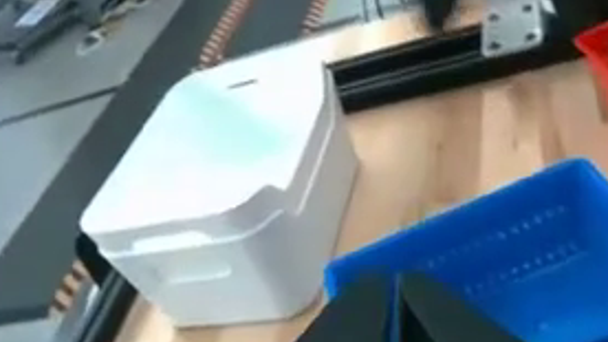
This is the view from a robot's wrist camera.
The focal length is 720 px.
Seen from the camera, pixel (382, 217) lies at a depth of 520 mm.
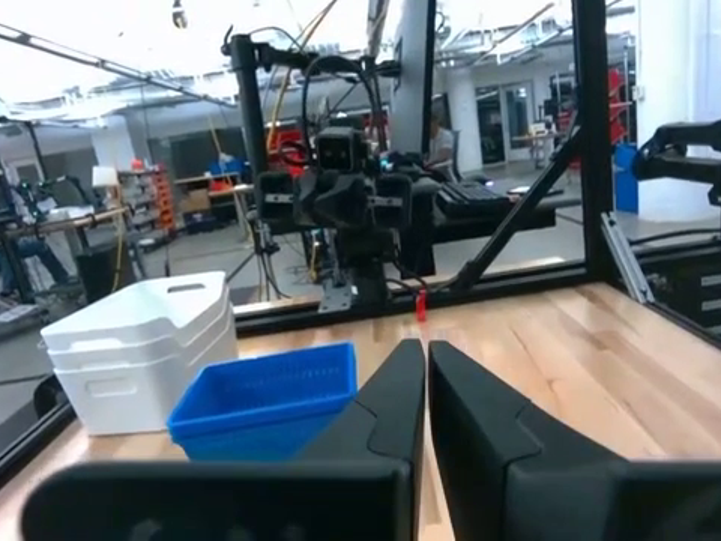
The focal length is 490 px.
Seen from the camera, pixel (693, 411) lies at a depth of 333 mm.
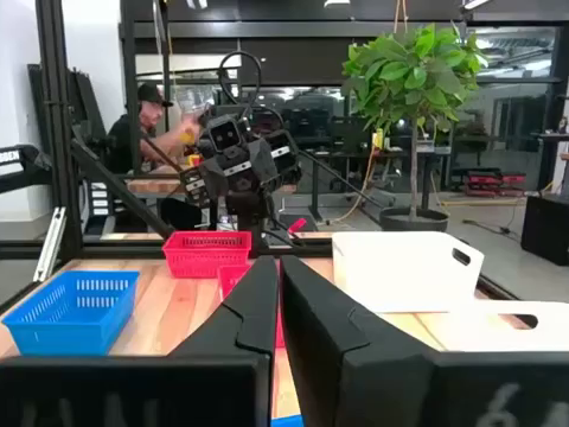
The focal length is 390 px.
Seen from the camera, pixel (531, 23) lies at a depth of 4893 mm.
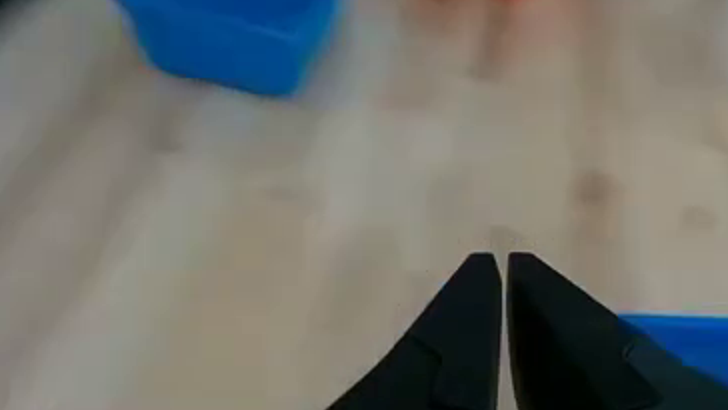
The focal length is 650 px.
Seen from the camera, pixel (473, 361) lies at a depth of 70 mm.
